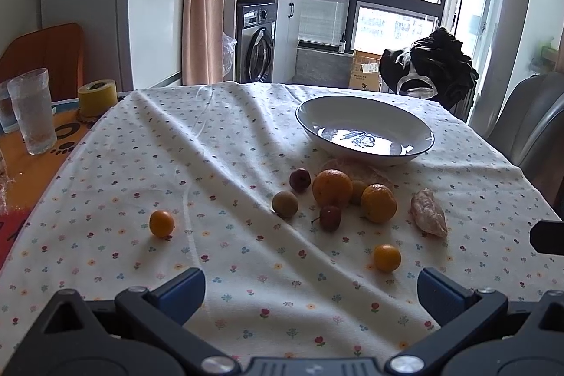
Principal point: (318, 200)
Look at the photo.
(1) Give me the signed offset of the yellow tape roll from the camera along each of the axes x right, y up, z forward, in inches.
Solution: [-16.0, 7.1, 19.0]
